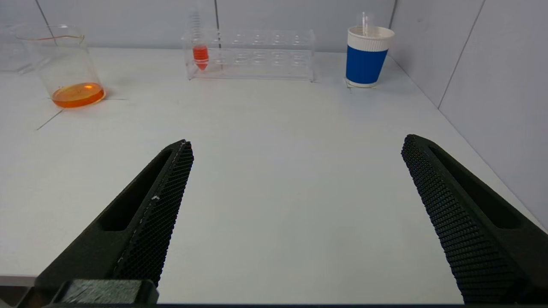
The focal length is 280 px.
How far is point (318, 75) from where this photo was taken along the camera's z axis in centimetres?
54.1

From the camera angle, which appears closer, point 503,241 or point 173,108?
point 503,241

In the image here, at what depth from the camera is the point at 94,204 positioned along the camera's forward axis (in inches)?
10.93

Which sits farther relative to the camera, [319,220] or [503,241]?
[319,220]

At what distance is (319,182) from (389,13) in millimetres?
515

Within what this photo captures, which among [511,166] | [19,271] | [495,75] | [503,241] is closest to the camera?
[503,241]

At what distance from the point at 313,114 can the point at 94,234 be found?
1.236 feet

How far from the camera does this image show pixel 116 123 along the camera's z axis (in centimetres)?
39.7

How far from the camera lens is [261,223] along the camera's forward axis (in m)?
0.263

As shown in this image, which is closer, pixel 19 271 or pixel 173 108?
pixel 19 271

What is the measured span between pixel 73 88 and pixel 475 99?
57.0 centimetres

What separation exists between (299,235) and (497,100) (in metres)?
0.286

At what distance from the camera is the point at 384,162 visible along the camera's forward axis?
1.100 feet

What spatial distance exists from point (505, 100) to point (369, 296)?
275 mm

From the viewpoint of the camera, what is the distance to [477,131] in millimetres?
357

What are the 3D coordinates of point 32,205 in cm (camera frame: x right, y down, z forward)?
(-24.3, 4.8, 27.5)

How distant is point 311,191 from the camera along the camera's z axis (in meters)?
0.296

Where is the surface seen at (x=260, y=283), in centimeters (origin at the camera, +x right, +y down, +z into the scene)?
(-1.2, 9.8, 21.7)

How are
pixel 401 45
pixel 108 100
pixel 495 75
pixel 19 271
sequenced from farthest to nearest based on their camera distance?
pixel 401 45 > pixel 108 100 > pixel 495 75 > pixel 19 271

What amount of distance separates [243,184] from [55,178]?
0.690ft

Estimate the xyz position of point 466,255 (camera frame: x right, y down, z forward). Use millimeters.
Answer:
(56, 29, 82)

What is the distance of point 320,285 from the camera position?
0.709 feet

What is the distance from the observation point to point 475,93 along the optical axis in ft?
1.180
